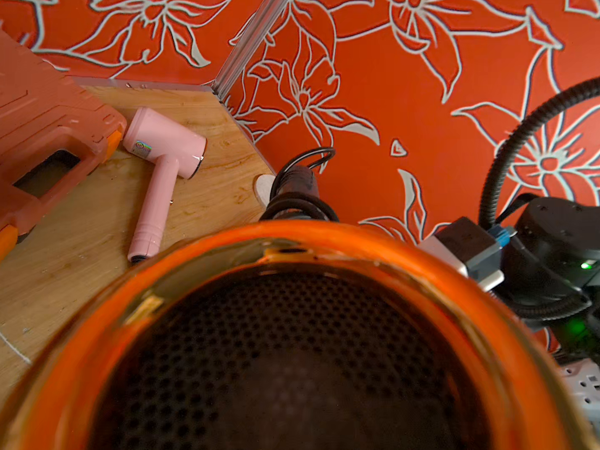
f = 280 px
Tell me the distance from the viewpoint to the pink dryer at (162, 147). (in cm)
42.3 cm
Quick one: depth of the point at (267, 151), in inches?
31.8 in
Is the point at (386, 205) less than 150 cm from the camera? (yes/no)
yes
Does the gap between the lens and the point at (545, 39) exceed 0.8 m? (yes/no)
no
